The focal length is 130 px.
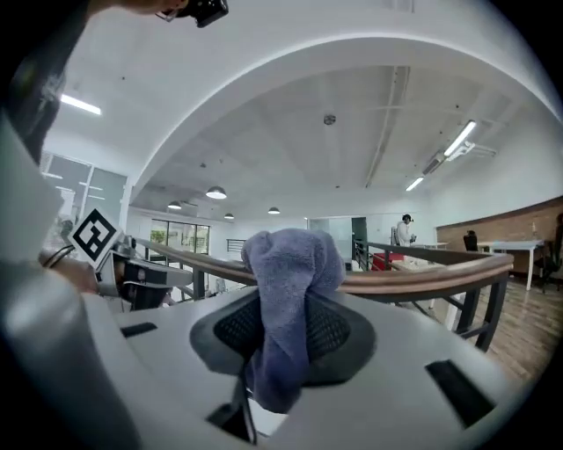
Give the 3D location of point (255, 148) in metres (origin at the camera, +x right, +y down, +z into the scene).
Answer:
(-0.807, -2.156, 3.590)

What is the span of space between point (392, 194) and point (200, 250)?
1085.3cm

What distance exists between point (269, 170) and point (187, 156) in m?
2.90

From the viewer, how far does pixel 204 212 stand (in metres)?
5.77

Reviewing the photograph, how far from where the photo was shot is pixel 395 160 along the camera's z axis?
3269 mm

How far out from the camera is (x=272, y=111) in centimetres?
233.3

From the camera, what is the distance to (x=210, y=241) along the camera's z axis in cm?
783.5

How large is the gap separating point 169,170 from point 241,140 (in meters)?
3.38

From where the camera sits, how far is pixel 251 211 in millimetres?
8050

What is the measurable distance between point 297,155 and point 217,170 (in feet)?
10.11

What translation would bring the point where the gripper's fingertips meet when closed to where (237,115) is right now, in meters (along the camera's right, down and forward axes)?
(-1.009, -2.415, 2.288)

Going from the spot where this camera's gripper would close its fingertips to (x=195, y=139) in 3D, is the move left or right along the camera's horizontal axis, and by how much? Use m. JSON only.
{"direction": "left", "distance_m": 2.351}

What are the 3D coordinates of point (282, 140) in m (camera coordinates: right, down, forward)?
(-0.002, -2.207, 3.250)

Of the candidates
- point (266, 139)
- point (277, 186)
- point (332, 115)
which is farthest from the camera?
point (277, 186)

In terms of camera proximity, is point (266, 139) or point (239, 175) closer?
point (266, 139)

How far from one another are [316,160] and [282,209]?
363.0cm

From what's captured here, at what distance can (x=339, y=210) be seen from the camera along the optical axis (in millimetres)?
6111

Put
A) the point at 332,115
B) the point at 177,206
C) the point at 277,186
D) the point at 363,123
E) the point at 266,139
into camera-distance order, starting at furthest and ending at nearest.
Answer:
the point at 277,186, the point at 177,206, the point at 266,139, the point at 363,123, the point at 332,115

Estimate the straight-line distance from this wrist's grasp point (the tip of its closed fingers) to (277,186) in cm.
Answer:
649.9

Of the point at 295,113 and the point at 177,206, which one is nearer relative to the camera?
the point at 295,113

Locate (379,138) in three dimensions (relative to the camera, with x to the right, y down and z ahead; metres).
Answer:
(2.520, -2.180, 2.667)

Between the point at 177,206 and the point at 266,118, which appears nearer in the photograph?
the point at 266,118

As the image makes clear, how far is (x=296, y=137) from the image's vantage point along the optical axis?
313.3 cm

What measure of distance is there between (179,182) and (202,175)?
1533 mm

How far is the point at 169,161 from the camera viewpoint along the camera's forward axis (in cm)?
351.0

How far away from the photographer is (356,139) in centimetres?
292.2
